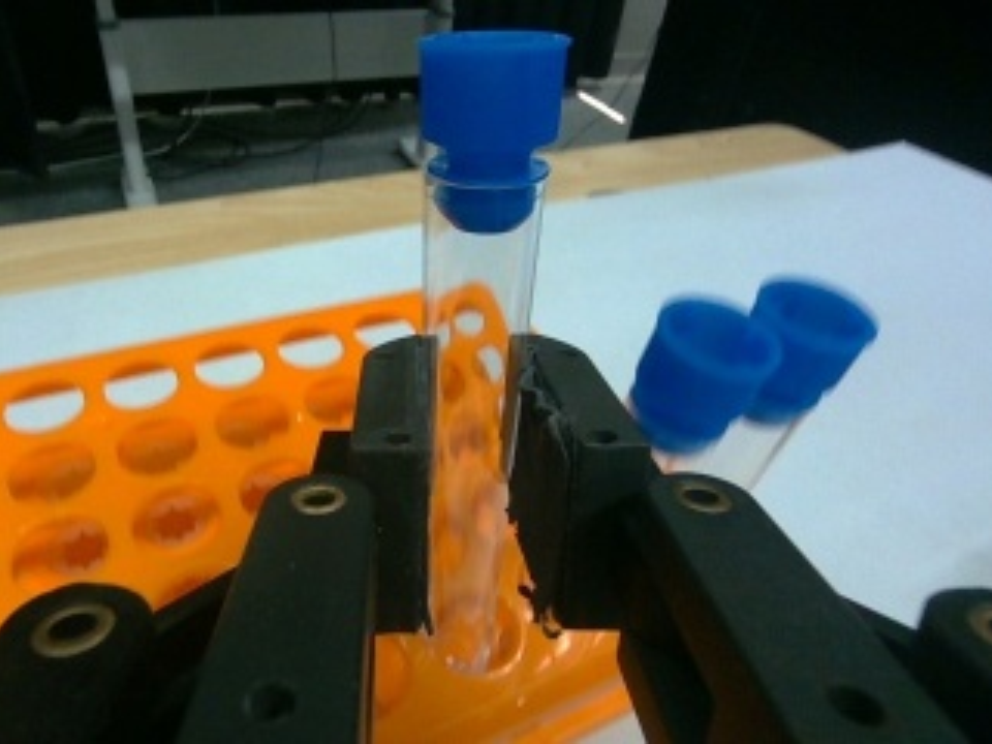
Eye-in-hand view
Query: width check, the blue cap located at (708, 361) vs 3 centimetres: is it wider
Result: No
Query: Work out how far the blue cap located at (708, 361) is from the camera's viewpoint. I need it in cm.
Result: 8.5 centimetres
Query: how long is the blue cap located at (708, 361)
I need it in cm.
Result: 2.2 centimetres
